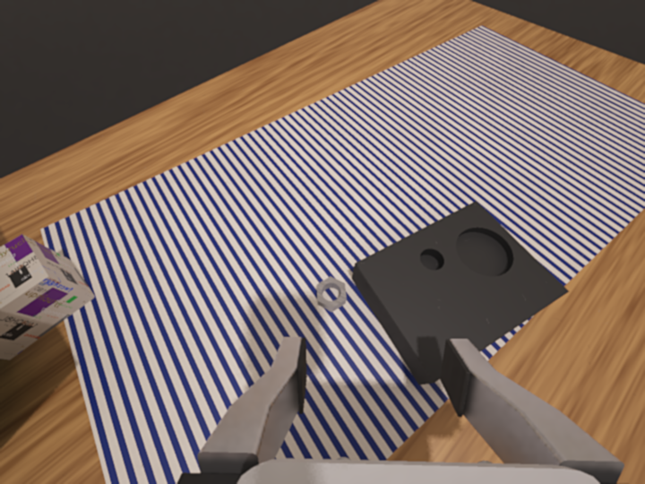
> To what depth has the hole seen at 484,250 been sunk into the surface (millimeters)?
6 millimetres
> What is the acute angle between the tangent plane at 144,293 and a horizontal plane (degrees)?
0 deg
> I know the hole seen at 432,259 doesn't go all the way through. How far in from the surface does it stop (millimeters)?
9 millimetres
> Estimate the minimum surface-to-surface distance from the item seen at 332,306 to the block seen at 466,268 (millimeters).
8 millimetres
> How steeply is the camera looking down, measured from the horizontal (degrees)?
61 deg
